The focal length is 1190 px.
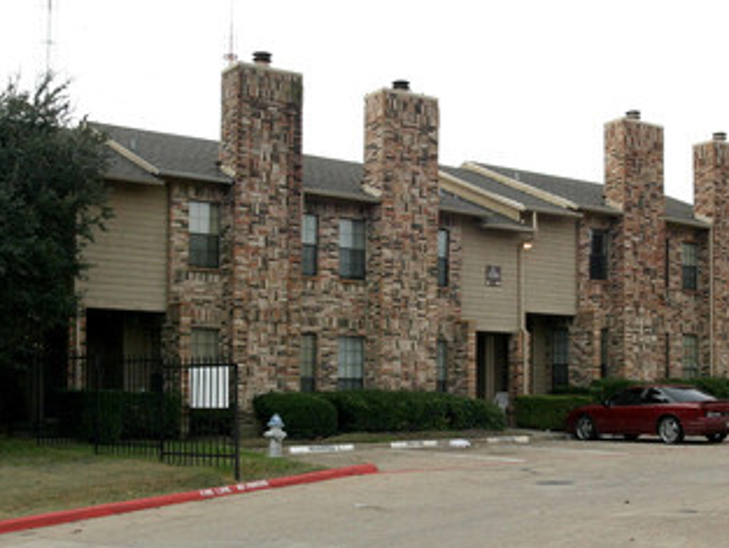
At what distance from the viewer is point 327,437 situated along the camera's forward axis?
87.6 feet

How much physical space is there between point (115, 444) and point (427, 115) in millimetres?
12540

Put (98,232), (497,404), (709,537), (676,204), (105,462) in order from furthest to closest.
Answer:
(676,204), (497,404), (98,232), (105,462), (709,537)

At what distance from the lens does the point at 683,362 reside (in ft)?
121

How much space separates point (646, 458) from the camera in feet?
74.2

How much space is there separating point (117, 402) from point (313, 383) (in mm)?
6826

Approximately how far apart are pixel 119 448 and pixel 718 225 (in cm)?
2244

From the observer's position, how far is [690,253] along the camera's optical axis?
3779cm

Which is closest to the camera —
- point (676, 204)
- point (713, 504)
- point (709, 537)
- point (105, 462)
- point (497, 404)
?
point (709, 537)

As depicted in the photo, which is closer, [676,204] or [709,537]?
[709,537]

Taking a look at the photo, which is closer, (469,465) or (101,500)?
(101,500)

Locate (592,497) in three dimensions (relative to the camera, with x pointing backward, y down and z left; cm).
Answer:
(-1628, 310, -316)

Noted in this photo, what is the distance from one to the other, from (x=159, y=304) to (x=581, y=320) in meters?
13.3

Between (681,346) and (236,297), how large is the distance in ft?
51.7

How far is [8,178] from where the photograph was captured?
23.2 meters

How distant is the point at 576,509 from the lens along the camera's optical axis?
15.1 meters

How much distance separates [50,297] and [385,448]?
7554 millimetres

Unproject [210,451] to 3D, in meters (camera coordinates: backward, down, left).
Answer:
(-21.99, 3.21, 2.76)

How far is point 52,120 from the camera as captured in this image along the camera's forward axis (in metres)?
24.6

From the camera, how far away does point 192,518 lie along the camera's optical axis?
15721 millimetres

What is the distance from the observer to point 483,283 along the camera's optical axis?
32.8 m

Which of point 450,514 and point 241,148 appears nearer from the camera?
point 450,514

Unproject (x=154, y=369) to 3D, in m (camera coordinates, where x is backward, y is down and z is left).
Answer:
(-27.63, 2.16, 4.71)
